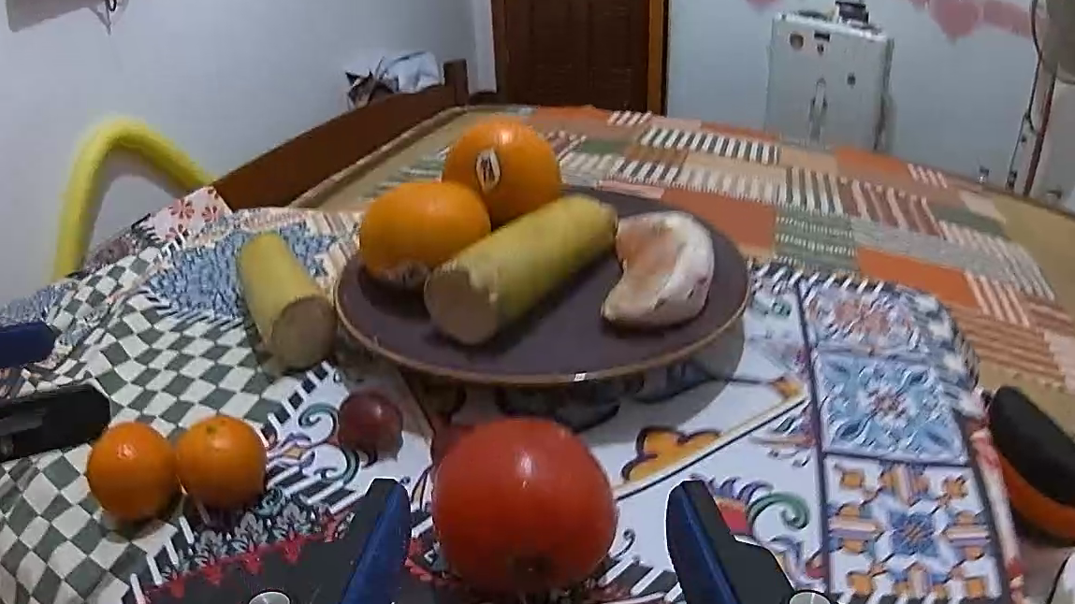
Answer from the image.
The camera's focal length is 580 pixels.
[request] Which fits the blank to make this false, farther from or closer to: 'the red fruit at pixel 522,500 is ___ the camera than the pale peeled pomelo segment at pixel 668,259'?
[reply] farther from
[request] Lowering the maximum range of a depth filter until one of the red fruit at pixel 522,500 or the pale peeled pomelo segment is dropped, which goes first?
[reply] the pale peeled pomelo segment
